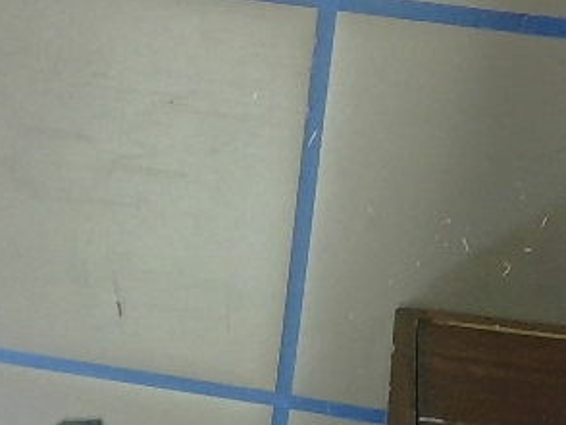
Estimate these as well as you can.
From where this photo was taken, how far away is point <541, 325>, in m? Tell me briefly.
Point <541, 325> has a depth from the camera of 0.484 metres.
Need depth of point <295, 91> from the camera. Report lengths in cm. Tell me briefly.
Seen from the camera, point <295, 91> lies at a depth of 46.7 centimetres.
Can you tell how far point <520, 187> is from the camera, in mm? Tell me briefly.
Point <520, 187> lies at roughly 466 millimetres from the camera.
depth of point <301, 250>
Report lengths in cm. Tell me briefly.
Looking through the camera, point <301, 250> is about 49.5 centimetres away.
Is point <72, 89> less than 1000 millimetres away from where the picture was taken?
yes
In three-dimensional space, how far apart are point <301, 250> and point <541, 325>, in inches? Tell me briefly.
The vector from point <301, 250> to point <541, 325> has a length of 5.4 inches.
